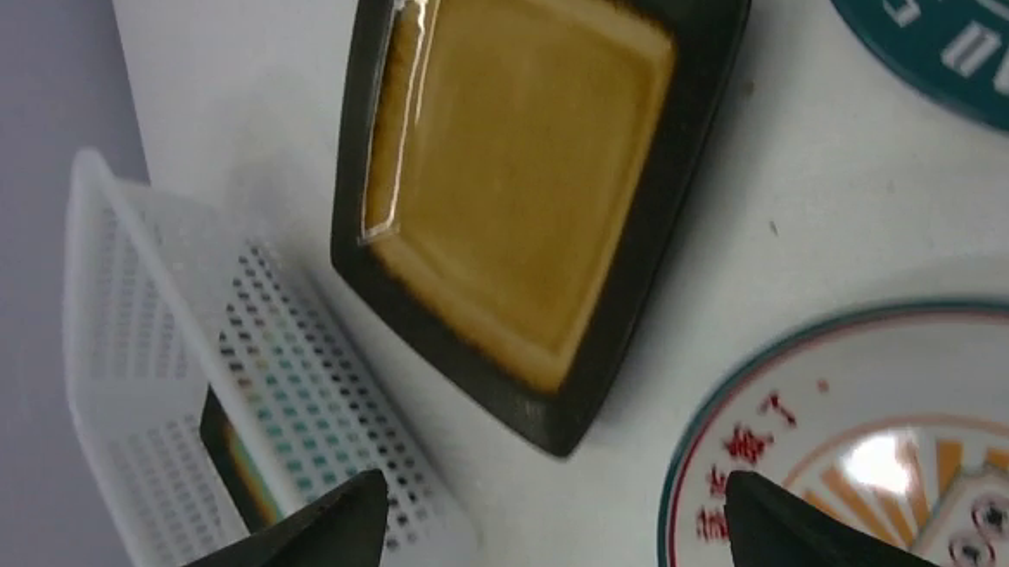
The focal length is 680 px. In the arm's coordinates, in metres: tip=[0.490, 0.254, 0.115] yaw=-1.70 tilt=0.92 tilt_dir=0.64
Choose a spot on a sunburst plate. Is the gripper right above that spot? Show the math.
Sunburst plate: pixel (864, 400)
Going straight down, the gripper lands at: (791, 390)
Offset right in the picture ≈ 0.024 m
Offset up in the picture ≈ 0.000 m
Picture right, in the arm's axes = (cos(yaw), sin(yaw)) = (cos(-1.70), sin(-1.70)) = (-0.129, -0.992)
Picture up, in the arm's axes = (-sin(yaw), cos(yaw)) = (0.992, -0.129)
Move = offset right · picture right + offset up · picture up = 0.024 · (-0.129, -0.992) + 0.000 · (0.992, -0.129) = (-0.003, -0.024) m
New position = tip + move = (0.490, 0.254) + (-0.003, -0.024) = (0.487, 0.230) m
Length of the move = √((-0.003)² + (-0.024)²) = 0.024 m
Lined up (within 0.02 m)? 0.024 ≥ 0.02, so no
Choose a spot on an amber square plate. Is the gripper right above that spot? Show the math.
Amber square plate: pixel (510, 173)
Going straight down, the gripper lands at: (791, 390)
Offset right in the picture ≈ -0.134 m
Offset up in the picture ≈ 0.079 m
Picture right, in the arm's axes = (cos(yaw), sin(yaw)) = (cos(-1.70), sin(-1.70)) = (-0.129, -0.992)
Picture up, in the arm's axes = (-sin(yaw), cos(yaw)) = (0.992, -0.129)
Move = offset right · picture right + offset up · picture up = -0.134 · (-0.129, -0.992) + 0.079 · (0.992, -0.129) = (0.096, 0.123) m
New position = tip + move = (0.490, 0.254) + (0.096, 0.123) = (0.586, 0.377) m
Length of the move = √(0.096² + 0.123²) = 0.156 m
Lined up (within 0.02 m)? 0.156 ≥ 0.02, so no
